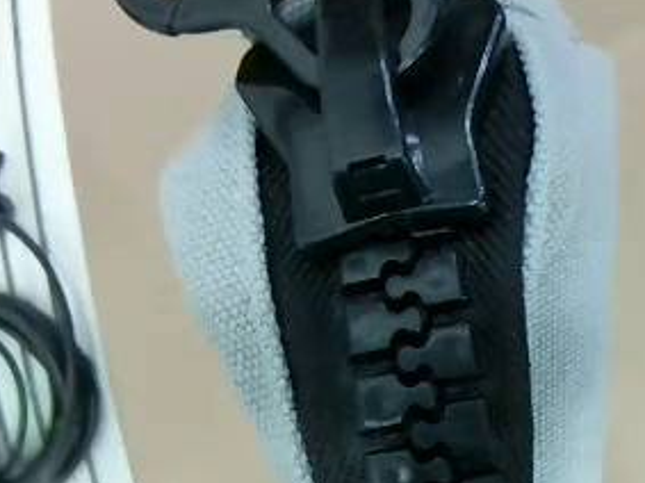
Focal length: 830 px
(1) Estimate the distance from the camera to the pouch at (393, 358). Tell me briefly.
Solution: 3.3 inches from the camera.
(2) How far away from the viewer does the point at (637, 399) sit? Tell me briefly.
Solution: It's roughly 13.5 inches from the lens.
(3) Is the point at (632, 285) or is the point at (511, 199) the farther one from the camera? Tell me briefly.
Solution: It would be the point at (632, 285).
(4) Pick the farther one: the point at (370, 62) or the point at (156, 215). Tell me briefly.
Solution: The farther one is the point at (156, 215).
